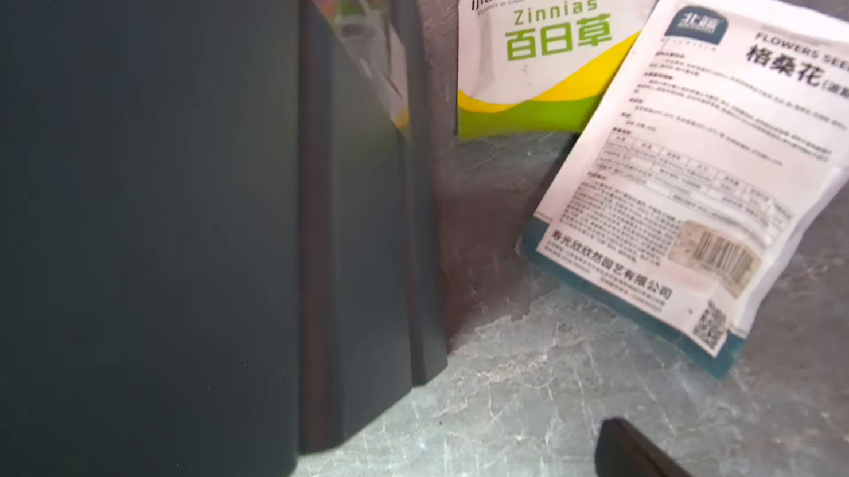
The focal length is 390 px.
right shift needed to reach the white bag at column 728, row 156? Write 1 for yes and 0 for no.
1
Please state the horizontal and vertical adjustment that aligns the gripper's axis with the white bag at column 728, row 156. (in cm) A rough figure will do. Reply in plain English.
To line the gripper up with the white bag at column 728, row 156 in its own frame, it should move 15 cm right and 3 cm up.
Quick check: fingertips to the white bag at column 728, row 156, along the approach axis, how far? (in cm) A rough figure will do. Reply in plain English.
The gripper's remaining advance to be level with the white bag at column 728, row 156 is 12 cm.
